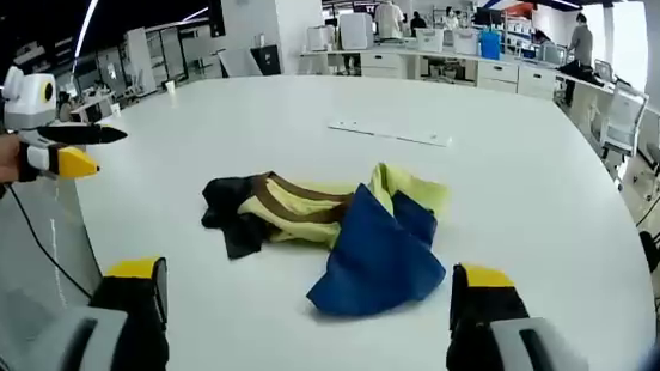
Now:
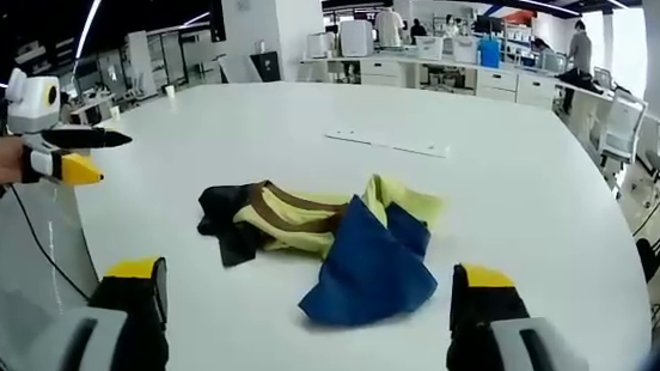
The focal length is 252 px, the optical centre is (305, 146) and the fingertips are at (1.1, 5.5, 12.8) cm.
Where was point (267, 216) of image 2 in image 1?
[272, 206]
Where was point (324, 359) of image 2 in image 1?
[333, 350]
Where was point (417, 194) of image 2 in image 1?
[423, 182]
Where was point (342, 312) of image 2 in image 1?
[351, 302]
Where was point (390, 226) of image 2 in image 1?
[396, 214]
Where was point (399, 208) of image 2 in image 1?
[405, 197]
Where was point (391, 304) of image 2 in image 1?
[399, 293]
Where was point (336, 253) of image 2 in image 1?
[343, 242]
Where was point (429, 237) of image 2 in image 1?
[436, 225]
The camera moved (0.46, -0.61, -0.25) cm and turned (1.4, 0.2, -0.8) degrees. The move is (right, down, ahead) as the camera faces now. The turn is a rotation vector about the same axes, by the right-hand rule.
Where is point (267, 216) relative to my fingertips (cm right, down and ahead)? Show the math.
Same point in image 1: (272, 206)
Lens distortion: small
Without the rotation = (272, 206) rotated by (-1.4, -0.2, 0.8) degrees = (270, 212)
Parallax in y = 212 - 216 = -4 px, too small to triangulate
Depth by eye ≈ 30.7 cm
Right of the camera ≈ -4.8 cm
Down from the camera ≈ 8.8 cm
From the fingertips = (right, down, depth) - fingertips = (-4.8, 8.8, 30.7) - (1.1, 5.5, 12.8) = (-5.9, 3.3, 17.9) cm
Between the fingers? no
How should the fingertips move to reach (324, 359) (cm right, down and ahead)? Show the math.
Same point in image 1: (333, 350)
Lens distortion: too large to triangulate
Depth by eye ≈ 15.8 cm
Right of the camera ≈ 1.7 cm
Down from the camera ≈ 18.2 cm
From the fingertips = (right, down, depth) - fingertips = (1.7, 18.2, 15.8) - (1.1, 5.5, 12.8) = (0.6, 12.7, 3.0) cm
Between the fingers? no
